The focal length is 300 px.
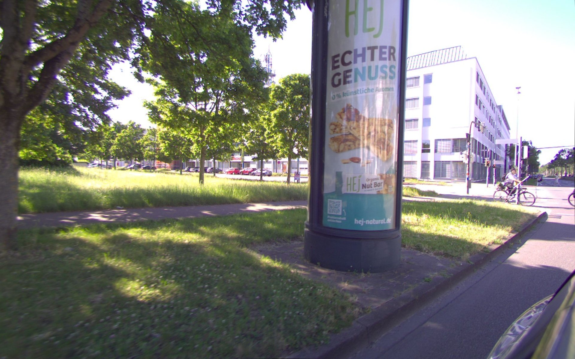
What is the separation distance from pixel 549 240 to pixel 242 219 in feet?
23.2

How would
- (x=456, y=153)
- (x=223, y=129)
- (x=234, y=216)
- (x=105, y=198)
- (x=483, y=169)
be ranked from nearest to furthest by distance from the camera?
(x=234, y=216), (x=105, y=198), (x=223, y=129), (x=456, y=153), (x=483, y=169)

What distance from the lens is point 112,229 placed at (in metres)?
5.81

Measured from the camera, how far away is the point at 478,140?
49300 millimetres

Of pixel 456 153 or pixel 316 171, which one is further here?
pixel 456 153

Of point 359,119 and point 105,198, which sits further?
point 105,198

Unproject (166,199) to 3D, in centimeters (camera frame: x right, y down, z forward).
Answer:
(-386, 75, 979)

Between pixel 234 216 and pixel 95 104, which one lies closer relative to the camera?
pixel 234 216

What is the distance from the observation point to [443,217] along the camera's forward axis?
768cm

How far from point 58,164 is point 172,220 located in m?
28.6

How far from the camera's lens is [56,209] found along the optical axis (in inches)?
316

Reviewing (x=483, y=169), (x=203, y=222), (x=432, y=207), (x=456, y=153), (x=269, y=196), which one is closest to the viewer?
(x=203, y=222)

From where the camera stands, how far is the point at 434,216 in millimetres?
7898

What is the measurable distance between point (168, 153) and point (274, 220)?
4179cm

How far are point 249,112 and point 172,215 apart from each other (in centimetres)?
986

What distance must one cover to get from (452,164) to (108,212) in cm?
5131

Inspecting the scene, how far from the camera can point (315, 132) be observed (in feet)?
14.6

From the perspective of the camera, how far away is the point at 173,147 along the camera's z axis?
42149mm

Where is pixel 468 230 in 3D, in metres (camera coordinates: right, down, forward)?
(4.07, 1.14, 6.54)

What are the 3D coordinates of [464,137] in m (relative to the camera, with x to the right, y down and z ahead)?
(28.93, -5.95, 47.70)

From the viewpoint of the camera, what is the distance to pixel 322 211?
14.4 feet

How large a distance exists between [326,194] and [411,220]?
404 centimetres

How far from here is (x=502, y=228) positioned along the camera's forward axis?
7184mm
